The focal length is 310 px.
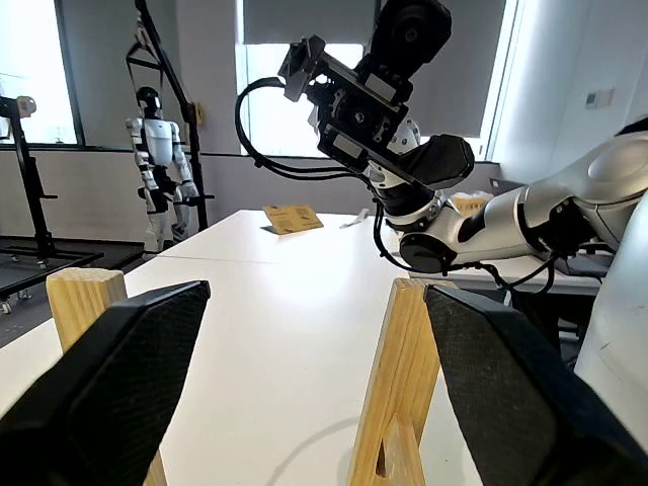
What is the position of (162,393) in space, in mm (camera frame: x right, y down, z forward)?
(-38, 30, 73)

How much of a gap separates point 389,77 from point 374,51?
19 mm

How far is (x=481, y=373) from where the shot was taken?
0.223ft

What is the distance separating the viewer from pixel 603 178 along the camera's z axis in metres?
0.262

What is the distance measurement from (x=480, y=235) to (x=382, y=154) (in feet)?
0.584

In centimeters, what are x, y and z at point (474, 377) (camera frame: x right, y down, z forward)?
(3.5, 2.6, 7.1)

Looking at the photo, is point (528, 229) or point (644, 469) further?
point (528, 229)

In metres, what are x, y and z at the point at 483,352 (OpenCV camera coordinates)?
(0.035, 0.019, 0.067)

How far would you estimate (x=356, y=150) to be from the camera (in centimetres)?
24.2

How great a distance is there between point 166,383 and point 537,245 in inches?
14.26

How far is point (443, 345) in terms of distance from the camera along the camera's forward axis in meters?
0.088

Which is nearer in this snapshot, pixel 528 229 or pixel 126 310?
pixel 126 310

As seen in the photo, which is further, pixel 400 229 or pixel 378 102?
pixel 400 229

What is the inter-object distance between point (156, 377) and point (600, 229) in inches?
14.09

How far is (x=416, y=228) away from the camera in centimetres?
38.4

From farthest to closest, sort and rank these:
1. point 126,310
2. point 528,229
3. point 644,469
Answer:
point 528,229
point 126,310
point 644,469

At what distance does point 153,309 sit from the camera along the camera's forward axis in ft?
0.228

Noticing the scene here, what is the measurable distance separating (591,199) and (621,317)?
0.130m

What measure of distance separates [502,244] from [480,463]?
328mm

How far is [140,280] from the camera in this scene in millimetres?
696

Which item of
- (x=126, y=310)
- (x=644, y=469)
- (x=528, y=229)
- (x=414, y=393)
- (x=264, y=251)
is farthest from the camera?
(x=264, y=251)

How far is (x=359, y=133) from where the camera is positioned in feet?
0.760

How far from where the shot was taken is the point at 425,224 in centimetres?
38.1
